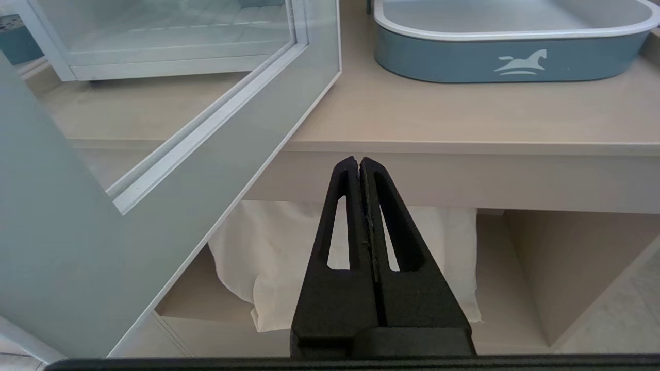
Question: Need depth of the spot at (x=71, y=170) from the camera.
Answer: about 0.137 metres

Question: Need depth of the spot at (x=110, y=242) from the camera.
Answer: about 0.155 metres

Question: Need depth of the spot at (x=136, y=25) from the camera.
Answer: about 0.482 metres

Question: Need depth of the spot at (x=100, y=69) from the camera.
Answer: about 0.447 metres

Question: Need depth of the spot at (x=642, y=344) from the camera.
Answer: about 1.003 metres

